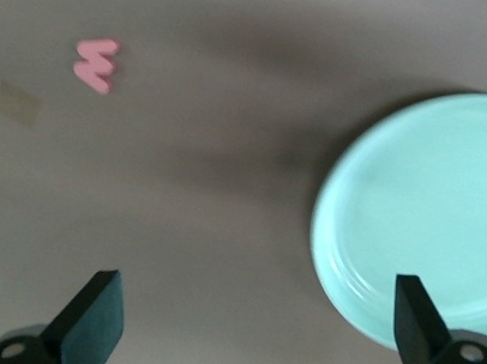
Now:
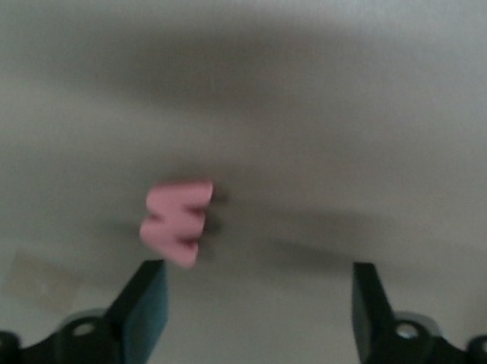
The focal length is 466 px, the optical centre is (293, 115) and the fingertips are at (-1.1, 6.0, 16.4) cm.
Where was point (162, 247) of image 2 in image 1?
[88, 79]
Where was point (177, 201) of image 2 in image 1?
[96, 50]
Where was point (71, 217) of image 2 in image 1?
[33, 59]
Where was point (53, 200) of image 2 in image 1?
[21, 48]
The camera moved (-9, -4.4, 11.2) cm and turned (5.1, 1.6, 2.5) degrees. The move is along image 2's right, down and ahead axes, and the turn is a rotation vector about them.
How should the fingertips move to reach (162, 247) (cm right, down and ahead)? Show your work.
Match in image 1: (88, 79)
Lens distortion: small
With the camera's turn undone = (88, 79) rotated by (-5.1, -1.6, -2.5) degrees = (72, 130)
Parallax in y = 130 − 247 = -117 px
Pixels from centre = 130 − 115 = 15 px
Depth = (focal length × move down − pixels from centre × move ahead) / parallax = (466 × (-4.4) − 15 × 11.2) / (-117) = (-2050.4 − 168) / (-117) = -2218.4 / (-117) = 19.0 cm
Right of the camera = (x − centre x) × depth / focal length = (162 − 293) × 19.0 / 466 = -5.3 cm
Down from the camera = (y − centre y) × depth / focal length = (247 − 115) × 19.0 / 466 = 5.4 cm
Offset = (right, down, depth) − fingertips = (-5.3, 5.4, 19.0) − (-1.1, 6.0, 16.4) = (-4.2, -0.6, 2.6) cm
Would closing now pinch that exact spot? no
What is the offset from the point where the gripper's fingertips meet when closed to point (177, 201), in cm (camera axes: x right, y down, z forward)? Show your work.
Match in image 1: (96, 50)
Lens distortion: small
With the camera's turn undone = (96, 50) rotated by (-5.1, -1.6, -2.5) degrees = (80, 100)
Parallax in y = 100 − 201 = -101 px
Pixels from centre = 100 − 115 = -15 px
Depth = (focal length × move down − pixels from centre × move ahead) / parallax = (466 × (-4.4) − (-15) × 11.2) / (-101) = (-2050.4 − (-168)) / (-101) = -1882.4 / (-101) = 18.6 cm
Right of the camera = (x − centre x) × depth / focal length = (177 − 293) × 18.6 / 466 = -4.6 cm
Down from the camera = (y − centre y) × depth / focal length = (201 − 115) × 18.6 / 466 = 3.4 cm
Offset = (right, down, depth) − fingertips = (-4.6, 3.4, 18.6) − (-1.1, 6.0, 16.4) = (-3.5, -2.6, 2.2) cm
Would closing now pinch that exact spot? no
